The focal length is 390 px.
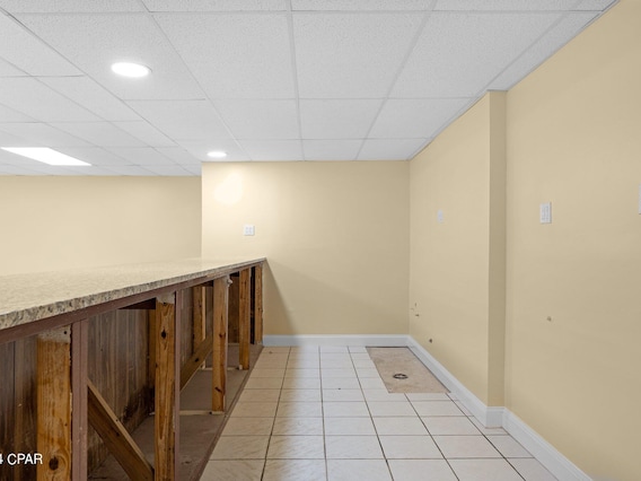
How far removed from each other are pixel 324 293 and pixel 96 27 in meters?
3.58

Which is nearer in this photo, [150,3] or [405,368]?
[150,3]

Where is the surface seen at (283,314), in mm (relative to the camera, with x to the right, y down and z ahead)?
(-453, 912, 4842)

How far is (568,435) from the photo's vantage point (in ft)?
6.58

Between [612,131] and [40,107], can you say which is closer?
[612,131]

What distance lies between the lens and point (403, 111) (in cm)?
307

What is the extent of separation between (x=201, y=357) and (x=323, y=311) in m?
2.27

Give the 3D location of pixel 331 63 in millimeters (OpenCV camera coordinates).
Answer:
(61, -1015, 2256)

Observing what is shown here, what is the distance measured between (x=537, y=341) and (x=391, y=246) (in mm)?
2655

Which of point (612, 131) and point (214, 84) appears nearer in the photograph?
point (612, 131)

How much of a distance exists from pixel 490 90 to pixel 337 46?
1.22 meters

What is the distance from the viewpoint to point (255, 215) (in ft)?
15.9

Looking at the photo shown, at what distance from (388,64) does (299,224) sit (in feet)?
9.16

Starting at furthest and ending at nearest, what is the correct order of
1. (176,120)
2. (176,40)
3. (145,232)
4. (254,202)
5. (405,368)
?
(145,232) > (254,202) > (405,368) > (176,120) > (176,40)

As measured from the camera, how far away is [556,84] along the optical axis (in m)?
2.12

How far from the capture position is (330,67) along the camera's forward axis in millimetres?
2299

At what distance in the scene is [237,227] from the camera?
15.9 feet

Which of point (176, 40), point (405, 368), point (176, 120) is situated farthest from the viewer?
point (405, 368)

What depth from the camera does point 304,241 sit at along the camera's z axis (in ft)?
16.0

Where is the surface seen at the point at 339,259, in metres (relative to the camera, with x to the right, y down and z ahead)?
(0.23, 0.23, 4.87)

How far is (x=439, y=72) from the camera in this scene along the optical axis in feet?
7.84

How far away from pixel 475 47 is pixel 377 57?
1.70 feet

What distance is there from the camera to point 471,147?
2.96 metres
